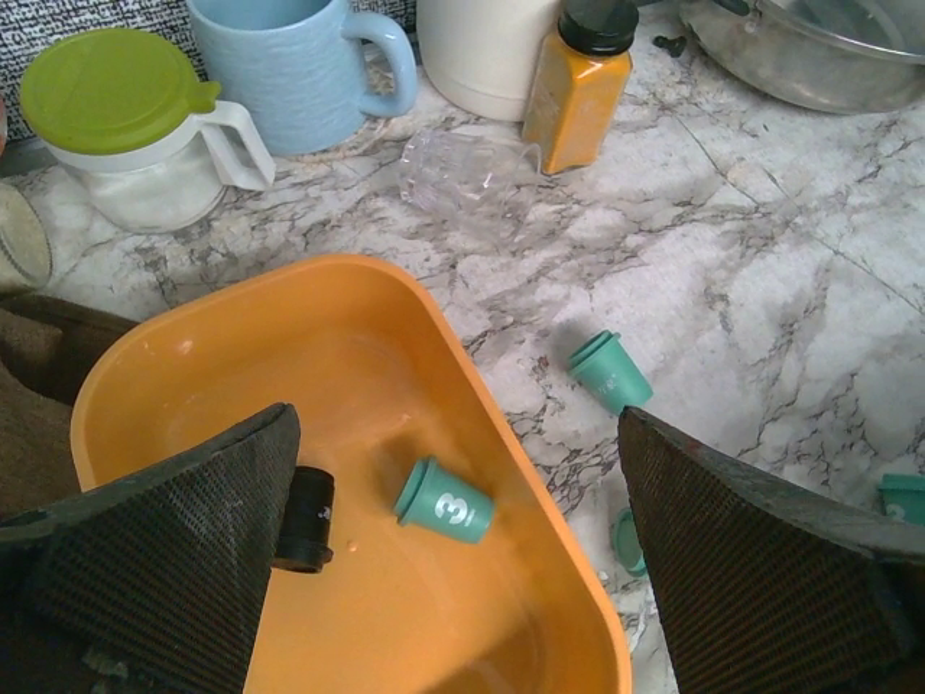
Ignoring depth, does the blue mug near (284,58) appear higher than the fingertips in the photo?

Yes.

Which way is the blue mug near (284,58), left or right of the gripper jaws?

Left.

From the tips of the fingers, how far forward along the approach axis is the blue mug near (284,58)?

~24.2 centimeters.

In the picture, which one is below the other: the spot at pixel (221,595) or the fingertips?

The spot at pixel (221,595).

